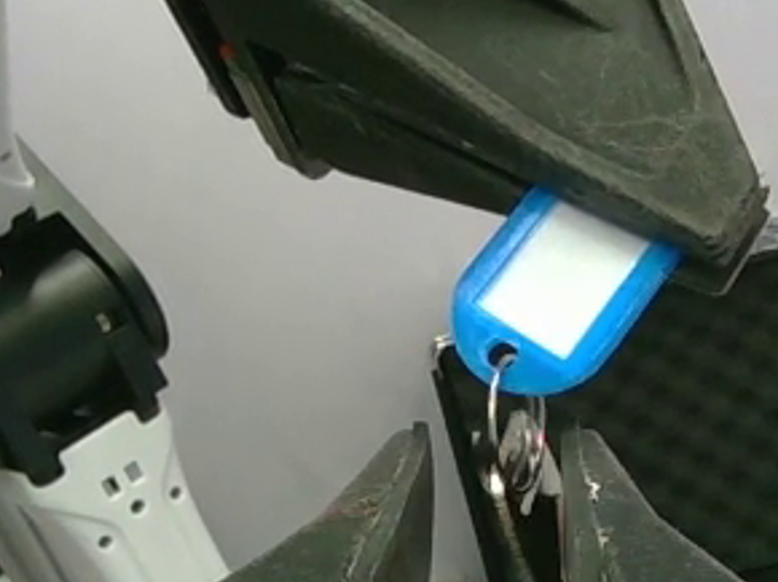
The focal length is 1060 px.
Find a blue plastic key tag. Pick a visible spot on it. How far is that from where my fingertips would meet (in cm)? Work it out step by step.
Where the fingertips would meet: at (495, 456), depth ≈ 14.9 cm
Blue plastic key tag: at (559, 293), depth ≈ 13.5 cm
Ahead = object depth − fingertip depth = 13.5 − 14.9 = -1.4 cm
Right of the fingertips ≈ 0.9 cm
Down from the fingertips ≈ -2.3 cm
Straight-line distance = √(ahead² + right² + down²) = √((-1.4)² + 0.9² + (-2.3)²) = 2.8 cm
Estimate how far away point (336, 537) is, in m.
0.103
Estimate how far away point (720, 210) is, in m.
0.131
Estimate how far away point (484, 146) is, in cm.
14.1
